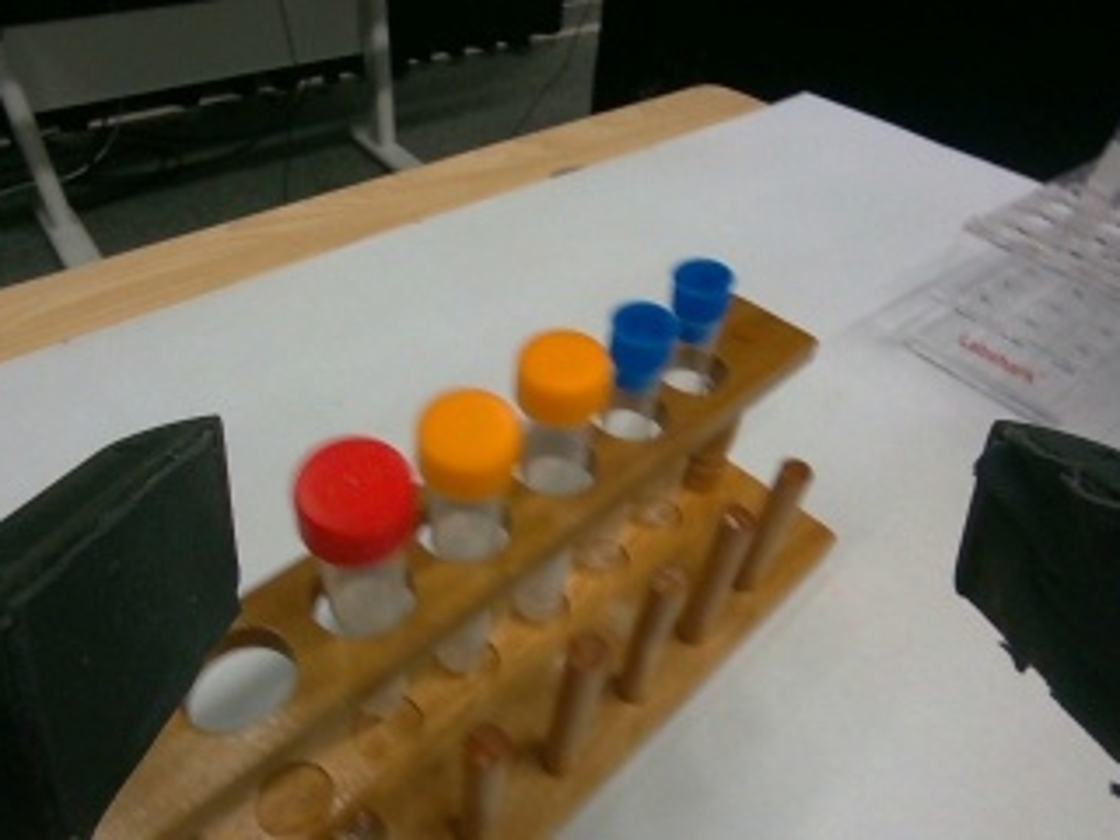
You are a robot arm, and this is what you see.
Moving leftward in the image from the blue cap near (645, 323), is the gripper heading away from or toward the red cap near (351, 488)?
Toward
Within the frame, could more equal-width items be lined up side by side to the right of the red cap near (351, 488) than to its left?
Yes
